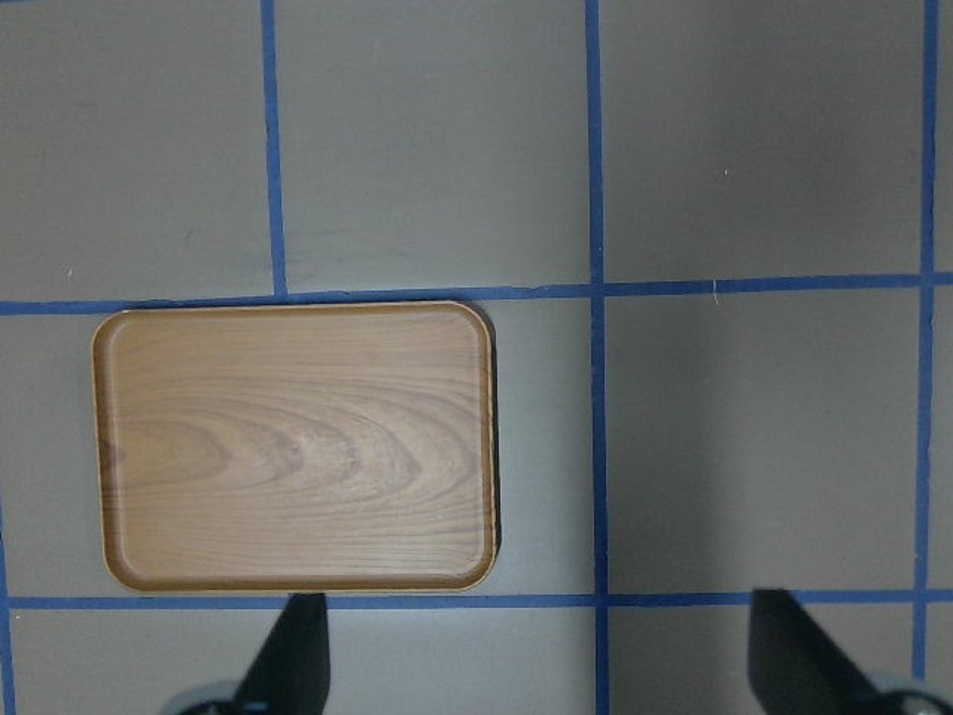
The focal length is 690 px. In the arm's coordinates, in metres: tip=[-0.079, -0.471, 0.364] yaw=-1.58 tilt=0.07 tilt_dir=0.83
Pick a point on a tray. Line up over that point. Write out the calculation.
Tray: at (291, 449)
Where the gripper would land: (523, 407)
Error right in the picture ≈ -0.182 m
Error up in the picture ≈ -0.032 m
Picture right, in the arm's axes = (cos(yaw), sin(yaw)) = (cos(-1.58), sin(-1.58)) = (-0.009, -1.000)
Picture up, in the arm's axes = (-sin(yaw), cos(yaw)) = (1.000, -0.009)
Move = error right × picture right + error up × picture up = -0.182 × (-0.009, -1.000) + (-0.032) × (1.000, -0.009) = (-0.030, 0.182) m
New position = tip + move = (-0.079, -0.471) + (-0.030, 0.182) = (-0.109, -0.289) m
Distance to move = √((-0.030)² + 0.182²) = 0.184 m
Lined up before the move (within 0.02 m)? 0.184 ≥ 0.02, so no
